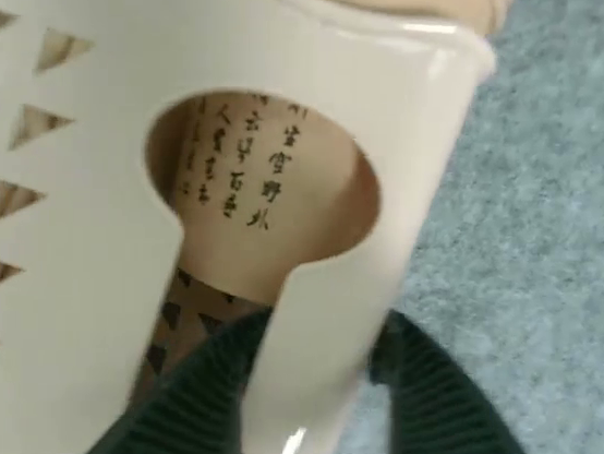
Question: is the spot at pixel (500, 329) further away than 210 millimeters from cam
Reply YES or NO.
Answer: NO

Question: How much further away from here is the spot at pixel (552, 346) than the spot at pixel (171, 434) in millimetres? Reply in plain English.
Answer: Roughly 81 millimeters.

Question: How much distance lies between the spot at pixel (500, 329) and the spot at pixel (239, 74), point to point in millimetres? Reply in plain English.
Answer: ~122 millimeters

